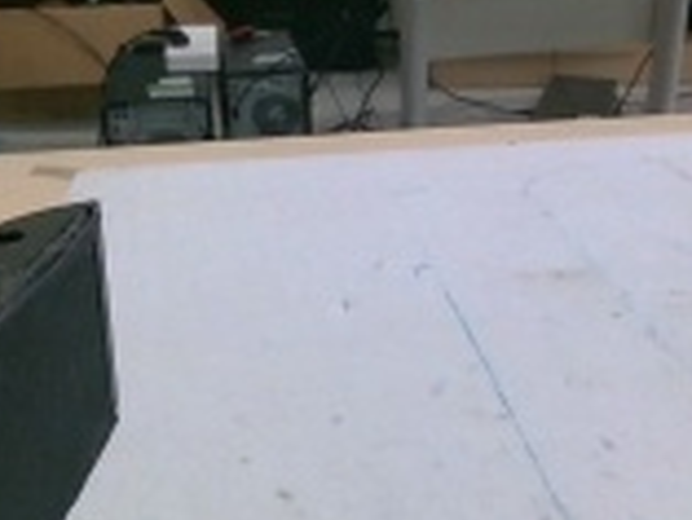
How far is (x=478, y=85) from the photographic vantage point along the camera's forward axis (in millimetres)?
2709

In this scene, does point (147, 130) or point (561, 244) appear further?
point (147, 130)

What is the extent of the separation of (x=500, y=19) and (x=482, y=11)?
0.146ft

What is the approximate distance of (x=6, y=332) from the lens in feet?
0.257

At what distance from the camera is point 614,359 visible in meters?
0.274

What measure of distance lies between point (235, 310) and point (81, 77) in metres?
2.327

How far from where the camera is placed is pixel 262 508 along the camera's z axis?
224 millimetres

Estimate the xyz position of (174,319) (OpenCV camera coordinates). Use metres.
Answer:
(-0.054, 0.018, 0.303)

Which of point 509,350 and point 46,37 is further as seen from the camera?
point 46,37

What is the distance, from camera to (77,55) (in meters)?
2.466

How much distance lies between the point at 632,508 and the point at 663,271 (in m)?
0.124

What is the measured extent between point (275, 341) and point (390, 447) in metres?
0.062

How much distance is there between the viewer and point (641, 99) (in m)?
2.408

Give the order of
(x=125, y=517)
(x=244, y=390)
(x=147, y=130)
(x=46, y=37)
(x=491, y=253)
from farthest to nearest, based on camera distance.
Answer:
1. (x=46, y=37)
2. (x=147, y=130)
3. (x=491, y=253)
4. (x=244, y=390)
5. (x=125, y=517)

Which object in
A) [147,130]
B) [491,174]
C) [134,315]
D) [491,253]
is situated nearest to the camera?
[134,315]

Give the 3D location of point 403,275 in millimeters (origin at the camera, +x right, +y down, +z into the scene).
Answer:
(20, 5, 324)

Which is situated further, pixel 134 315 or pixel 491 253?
pixel 491 253

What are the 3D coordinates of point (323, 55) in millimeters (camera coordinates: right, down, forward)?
(-63, -606, 2802)

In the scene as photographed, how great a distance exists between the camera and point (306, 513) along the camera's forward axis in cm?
22.2

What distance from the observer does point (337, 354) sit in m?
0.282

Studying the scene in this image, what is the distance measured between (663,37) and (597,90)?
534mm

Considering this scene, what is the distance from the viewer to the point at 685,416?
0.249 meters
